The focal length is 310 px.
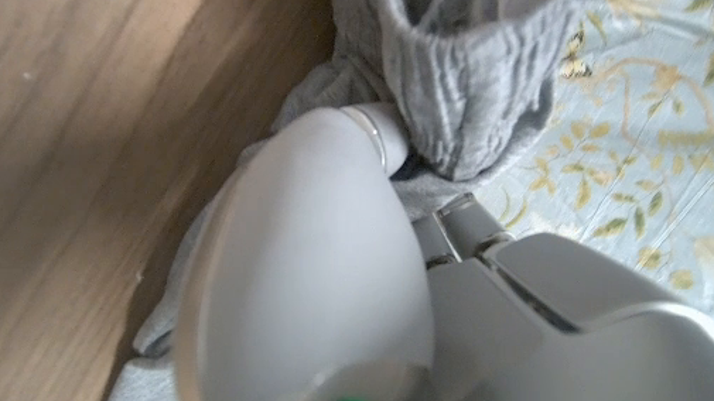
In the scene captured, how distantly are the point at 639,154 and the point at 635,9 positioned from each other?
0.782 feet

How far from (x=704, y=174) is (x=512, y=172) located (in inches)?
10.70

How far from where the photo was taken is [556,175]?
0.56 meters

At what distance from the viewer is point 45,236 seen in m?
0.10

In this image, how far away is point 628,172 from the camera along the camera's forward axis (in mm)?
533

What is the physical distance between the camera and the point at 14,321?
0.331ft

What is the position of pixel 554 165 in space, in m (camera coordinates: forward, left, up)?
(0.568, -0.353, 0.057)

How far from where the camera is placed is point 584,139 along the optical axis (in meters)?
0.57

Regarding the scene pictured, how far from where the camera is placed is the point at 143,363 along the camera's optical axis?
0.14 metres

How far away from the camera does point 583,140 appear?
0.57m

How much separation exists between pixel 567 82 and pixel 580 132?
9.4 cm

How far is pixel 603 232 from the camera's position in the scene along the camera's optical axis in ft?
1.71

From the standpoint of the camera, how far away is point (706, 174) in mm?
502

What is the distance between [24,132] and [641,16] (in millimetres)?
803

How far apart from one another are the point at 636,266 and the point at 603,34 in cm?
38.2

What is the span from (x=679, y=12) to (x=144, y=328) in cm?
82.9

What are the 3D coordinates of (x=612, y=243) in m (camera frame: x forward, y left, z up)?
(0.515, -0.414, -0.064)

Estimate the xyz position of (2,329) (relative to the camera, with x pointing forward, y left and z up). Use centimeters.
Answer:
(9.9, 11.3, -3.8)
